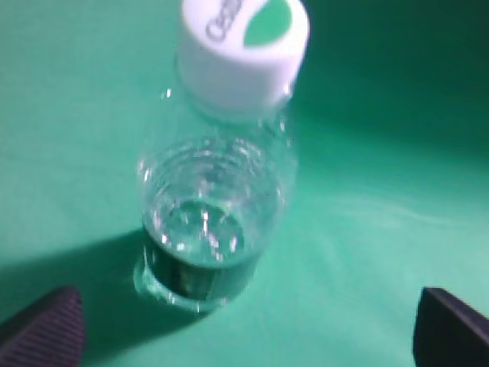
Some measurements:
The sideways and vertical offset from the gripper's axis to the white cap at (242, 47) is 0 cm left and 7 cm up.
